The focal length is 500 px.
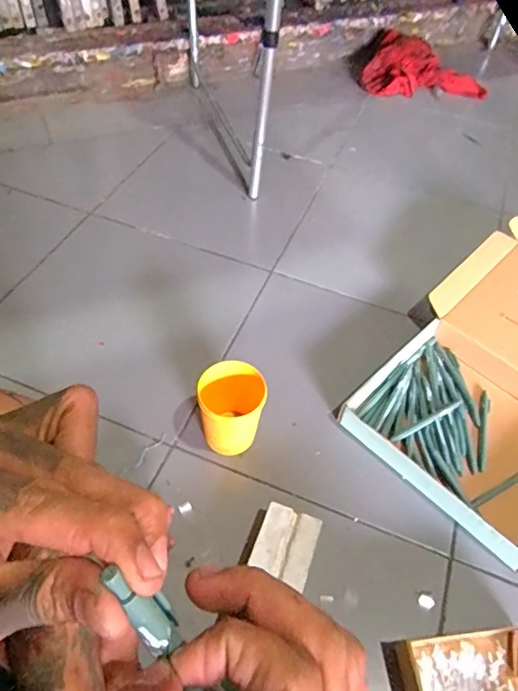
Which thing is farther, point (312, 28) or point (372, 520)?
point (312, 28)

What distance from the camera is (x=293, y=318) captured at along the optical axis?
33.32 inches

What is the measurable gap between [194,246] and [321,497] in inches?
20.66

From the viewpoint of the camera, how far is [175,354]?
31.72 inches

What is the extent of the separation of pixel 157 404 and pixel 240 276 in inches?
11.66

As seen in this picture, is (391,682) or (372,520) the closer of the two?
(391,682)

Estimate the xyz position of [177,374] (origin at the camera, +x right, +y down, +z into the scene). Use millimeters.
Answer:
(-127, 45, 781)

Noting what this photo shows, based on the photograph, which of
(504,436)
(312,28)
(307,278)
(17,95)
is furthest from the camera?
(312,28)

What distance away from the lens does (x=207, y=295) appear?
88.0 cm

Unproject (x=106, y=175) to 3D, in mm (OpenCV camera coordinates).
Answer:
(-325, -362, 1061)

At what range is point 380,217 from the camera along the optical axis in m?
1.038

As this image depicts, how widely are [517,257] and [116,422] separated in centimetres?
72.5

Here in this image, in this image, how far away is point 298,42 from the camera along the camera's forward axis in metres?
1.347

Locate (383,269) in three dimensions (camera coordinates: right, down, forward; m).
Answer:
(0.238, -0.145, 0.950)

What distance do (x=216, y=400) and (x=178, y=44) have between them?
1022mm

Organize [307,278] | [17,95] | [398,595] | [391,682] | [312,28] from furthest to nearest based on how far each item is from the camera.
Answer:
[312,28] → [17,95] → [307,278] → [398,595] → [391,682]

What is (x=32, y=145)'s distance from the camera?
1.107 m

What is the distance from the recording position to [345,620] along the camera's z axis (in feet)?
1.933

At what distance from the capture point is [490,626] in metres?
0.583

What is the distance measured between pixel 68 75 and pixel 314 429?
105.6 centimetres

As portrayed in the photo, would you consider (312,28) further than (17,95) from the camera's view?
Yes

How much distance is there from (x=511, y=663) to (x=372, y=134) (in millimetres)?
1084

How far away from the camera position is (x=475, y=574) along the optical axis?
625 millimetres
